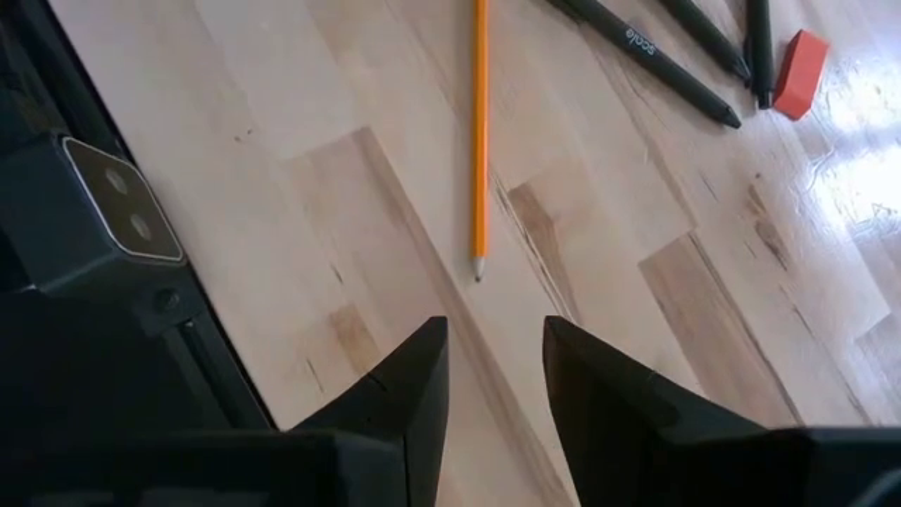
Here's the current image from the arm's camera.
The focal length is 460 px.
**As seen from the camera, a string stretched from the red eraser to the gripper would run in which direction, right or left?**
left

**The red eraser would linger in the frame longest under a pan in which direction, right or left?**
right

